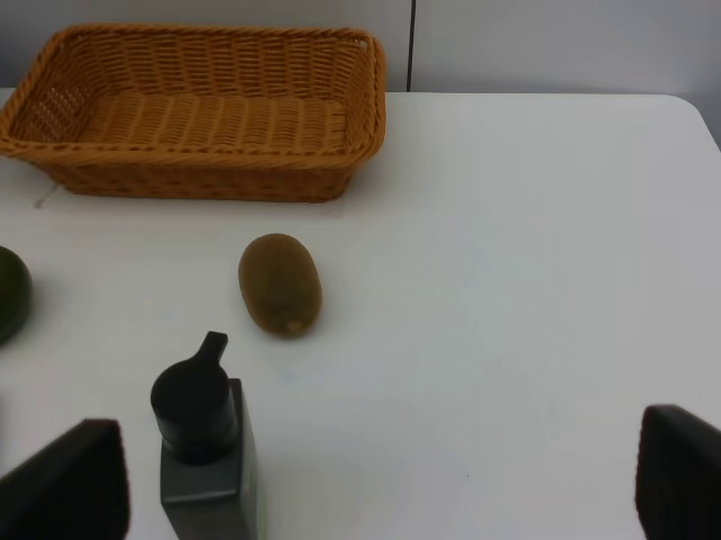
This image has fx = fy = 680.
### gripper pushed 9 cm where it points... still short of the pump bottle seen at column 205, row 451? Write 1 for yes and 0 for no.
1

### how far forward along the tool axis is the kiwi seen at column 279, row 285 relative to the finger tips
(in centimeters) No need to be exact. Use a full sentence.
The kiwi seen at column 279, row 285 lies ahead of the gripper tips, along the gripper axis, by 31 cm.

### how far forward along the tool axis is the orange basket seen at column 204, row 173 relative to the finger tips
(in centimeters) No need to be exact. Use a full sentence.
To be level with the orange basket seen at column 204, row 173, the gripper must still advance 41 cm.

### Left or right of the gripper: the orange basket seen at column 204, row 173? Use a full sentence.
In the photo, the orange basket seen at column 204, row 173 is found to the left of the gripper.

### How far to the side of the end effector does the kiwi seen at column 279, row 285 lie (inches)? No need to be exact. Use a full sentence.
The lateral move that lines the hand up with the kiwi seen at column 279, row 285 is 2 in to the left.

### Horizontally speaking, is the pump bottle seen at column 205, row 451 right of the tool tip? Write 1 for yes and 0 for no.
0

